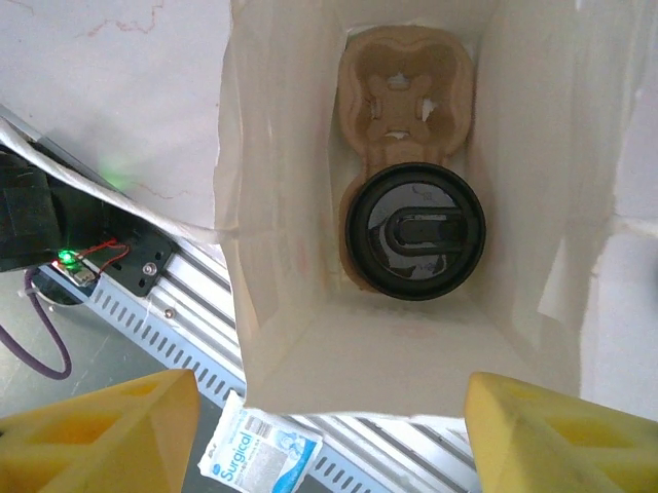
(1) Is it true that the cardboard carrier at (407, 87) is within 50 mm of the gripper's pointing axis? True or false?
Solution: False.
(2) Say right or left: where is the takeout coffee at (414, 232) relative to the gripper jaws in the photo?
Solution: Right.
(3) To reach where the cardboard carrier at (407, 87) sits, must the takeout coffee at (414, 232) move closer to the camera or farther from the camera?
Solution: Farther.
